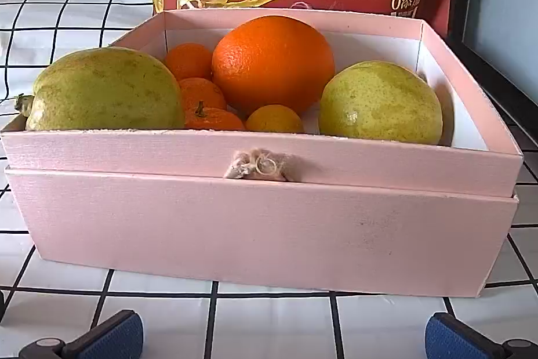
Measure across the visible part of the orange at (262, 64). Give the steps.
Real size ≈ 7.7 cm
Endpoints: (211, 64), (334, 64)
Apparent size = 334 - 211 = 123 px
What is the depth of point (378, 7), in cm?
28.1
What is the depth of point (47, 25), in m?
0.344
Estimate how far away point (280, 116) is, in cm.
22.5
